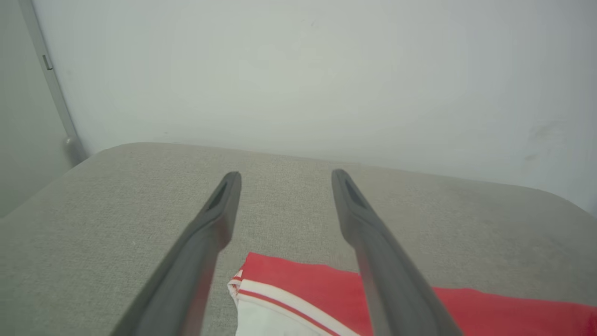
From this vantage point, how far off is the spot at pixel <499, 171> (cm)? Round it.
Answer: Around 73 centimeters.
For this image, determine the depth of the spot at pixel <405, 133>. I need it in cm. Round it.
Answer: Around 67 centimeters.
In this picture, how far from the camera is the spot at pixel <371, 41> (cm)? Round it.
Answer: Around 55 centimeters.
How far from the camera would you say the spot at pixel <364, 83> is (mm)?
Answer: Around 597 millimeters.
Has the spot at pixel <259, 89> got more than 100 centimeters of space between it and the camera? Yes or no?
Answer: No.
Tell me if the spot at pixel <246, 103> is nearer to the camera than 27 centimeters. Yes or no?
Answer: No.
